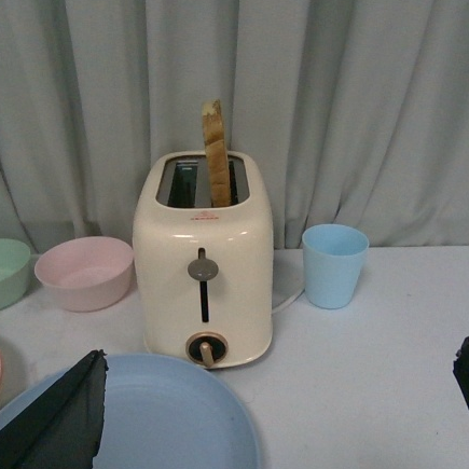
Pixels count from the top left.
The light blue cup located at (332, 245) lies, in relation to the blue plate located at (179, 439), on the right side of it in the image.
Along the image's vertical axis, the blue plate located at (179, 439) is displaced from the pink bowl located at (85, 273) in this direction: down.
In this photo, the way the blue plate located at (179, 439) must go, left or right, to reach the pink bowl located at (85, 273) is left.
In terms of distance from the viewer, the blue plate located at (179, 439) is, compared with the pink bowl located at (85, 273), closer.
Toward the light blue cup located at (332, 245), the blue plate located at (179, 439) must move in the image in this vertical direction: up.
